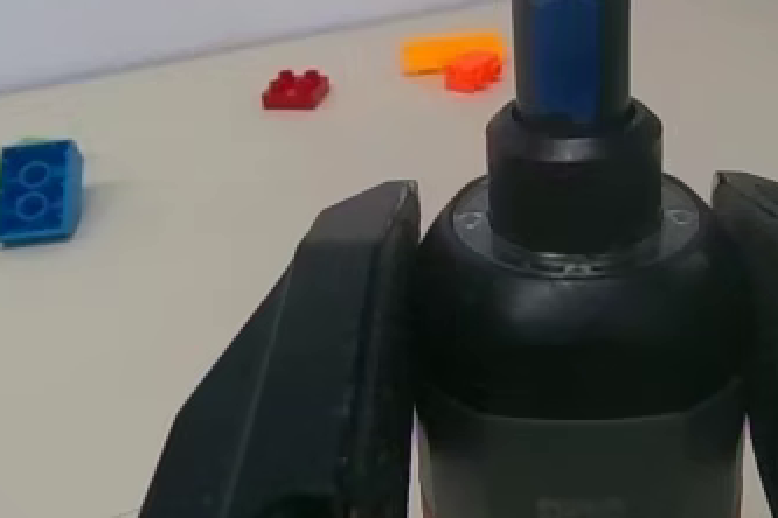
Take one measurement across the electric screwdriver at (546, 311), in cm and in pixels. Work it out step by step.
Actual size: about 2.9 cm
Endpoints: (421, 311), (741, 311)
Apparent size = 741 - 421 = 320 px
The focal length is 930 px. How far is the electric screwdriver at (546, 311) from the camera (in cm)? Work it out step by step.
Distance = focal length * actual size / apparent size = 930 * 2.9 / 320 = 8.4 cm
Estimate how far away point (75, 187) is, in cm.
41.5
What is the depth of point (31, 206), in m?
0.406
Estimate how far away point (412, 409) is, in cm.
8.6
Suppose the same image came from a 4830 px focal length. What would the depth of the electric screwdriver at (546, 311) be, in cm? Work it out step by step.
Distance = focal length * actual size / apparent size = 4830 * 2.9 / 320 = 43.8 cm
